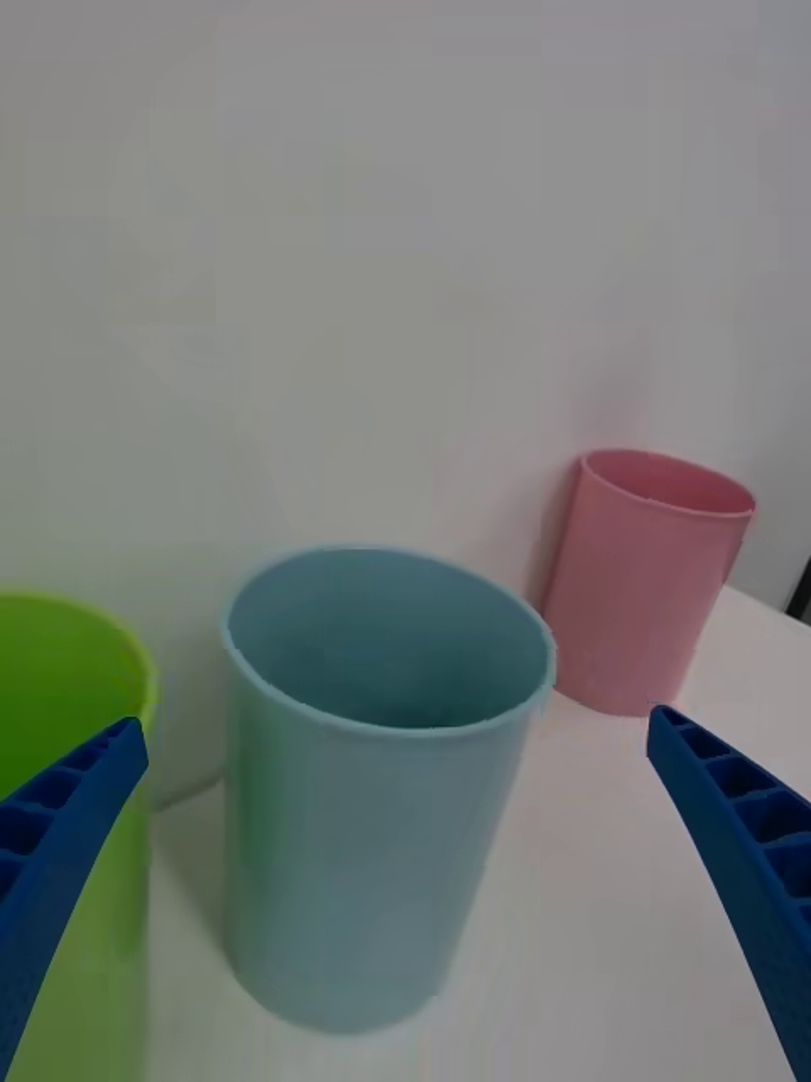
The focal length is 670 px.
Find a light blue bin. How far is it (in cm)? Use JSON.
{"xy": [372, 810], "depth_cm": 28.0}
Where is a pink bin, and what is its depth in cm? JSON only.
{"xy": [653, 575], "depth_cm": 58.4}
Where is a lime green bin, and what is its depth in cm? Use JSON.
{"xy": [70, 710], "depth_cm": 32.6}
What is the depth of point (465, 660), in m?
0.405
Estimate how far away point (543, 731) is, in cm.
61.6
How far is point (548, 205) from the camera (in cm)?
48.7
